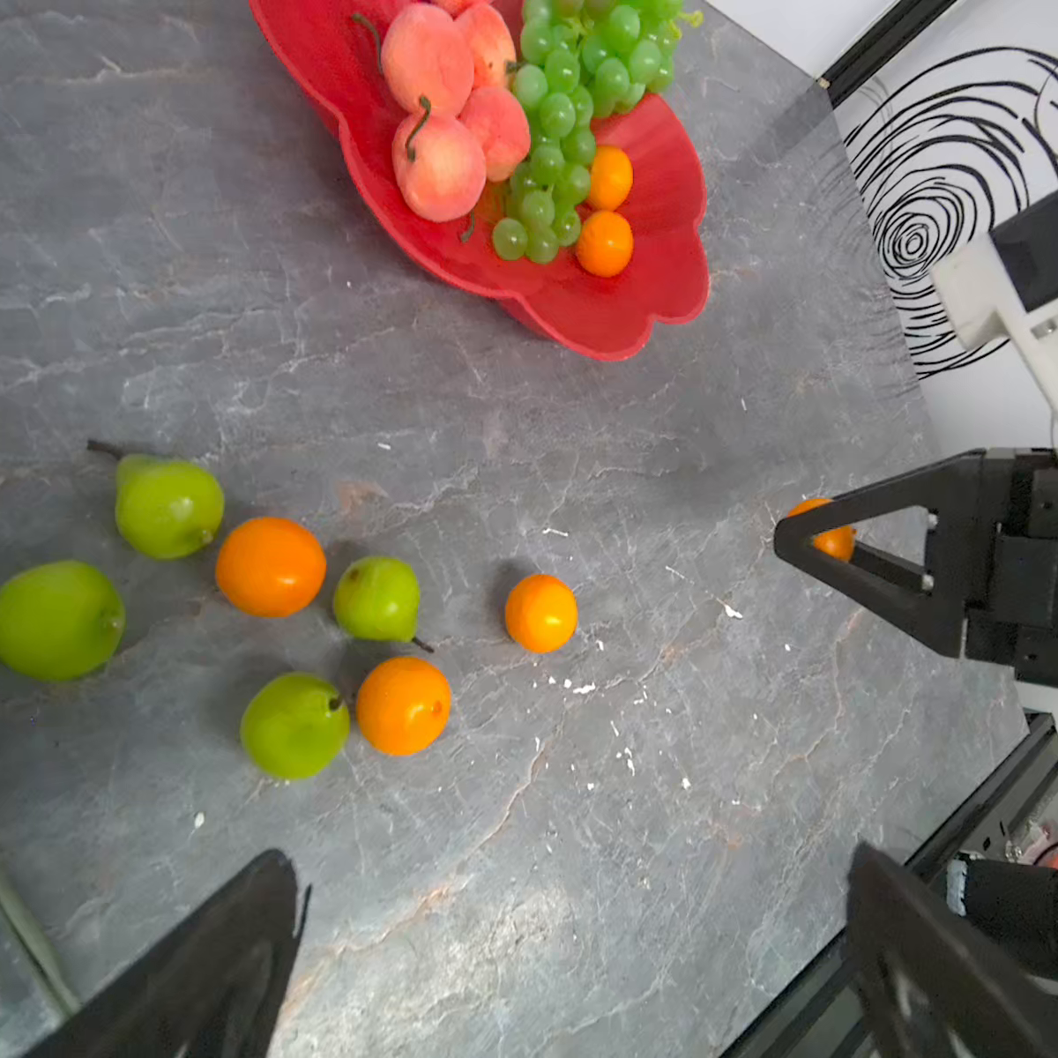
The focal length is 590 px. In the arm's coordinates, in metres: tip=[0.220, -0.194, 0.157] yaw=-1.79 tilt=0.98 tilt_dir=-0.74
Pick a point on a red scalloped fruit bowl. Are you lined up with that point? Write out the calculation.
Red scalloped fruit bowl: at (583, 310)
Going straight down, the gripper lands at: (317, 809)
Offset right in the image ≈ 0.099 m
Offset up in the image ≈ 0.229 m
Image right, in the arm's axes = (cos(yaw), sin(yaw)) = (cos(-1.79), sin(-1.79)) = (-0.217, -0.976)
Image up, in the arm's axes = (-sin(yaw), cos(yaw)) = (0.976, -0.217)
Move = offset right × image right + offset up × image up = 0.099 × (-0.217, -0.976) + 0.229 × (0.976, -0.217) = (0.202, -0.146) m
New position = tip + move = (0.220, -0.194) + (0.202, -0.146) = (0.422, -0.340) m
Distance to move = √(0.202² + (-0.146)²) = 0.249 m
Lined up (within 0.02 m)? 0.249 ≥ 0.02, so no
